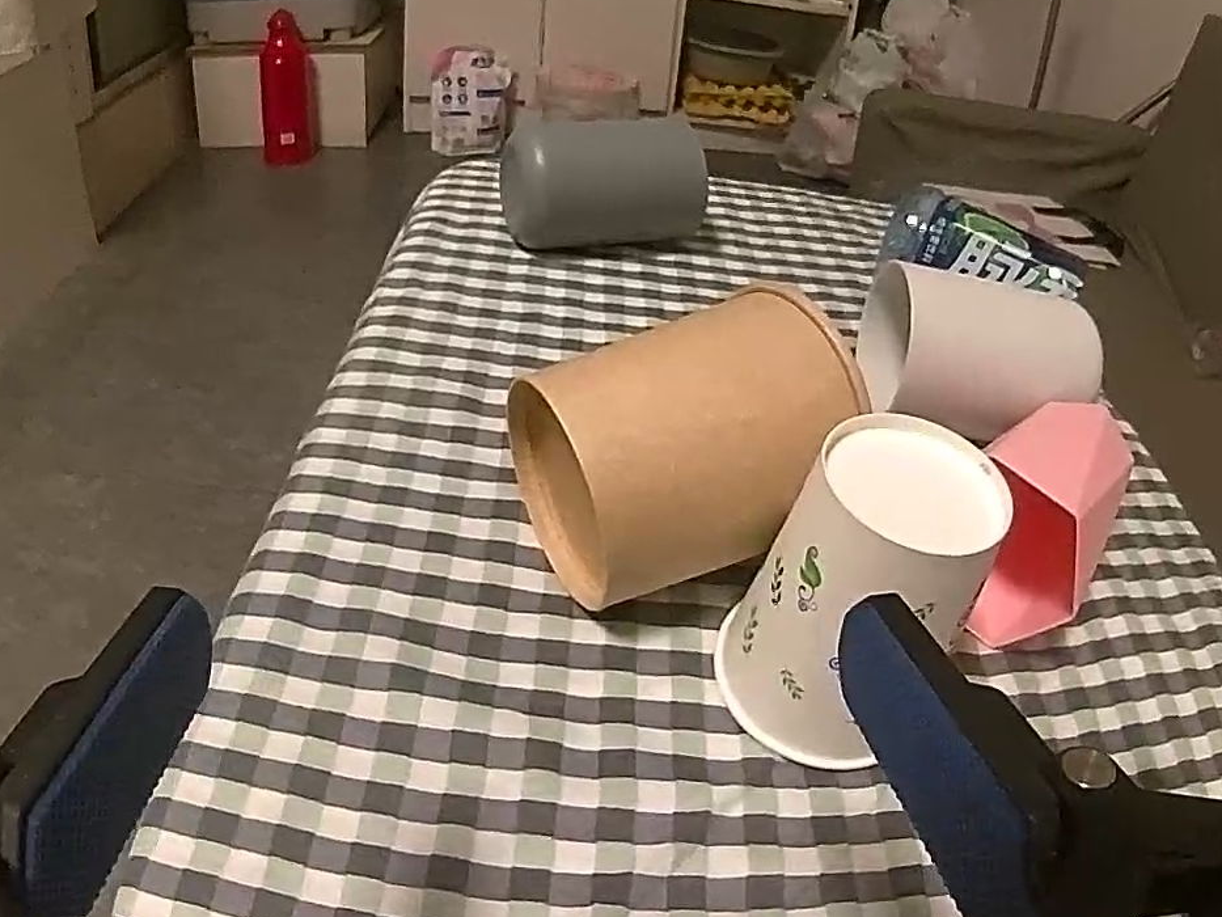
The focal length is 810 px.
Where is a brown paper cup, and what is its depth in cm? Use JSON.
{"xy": [666, 449], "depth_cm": 20.5}
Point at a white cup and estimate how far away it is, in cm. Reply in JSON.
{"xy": [905, 508], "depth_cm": 17.5}
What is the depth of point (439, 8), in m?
1.88
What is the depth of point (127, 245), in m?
1.51
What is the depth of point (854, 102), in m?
1.91
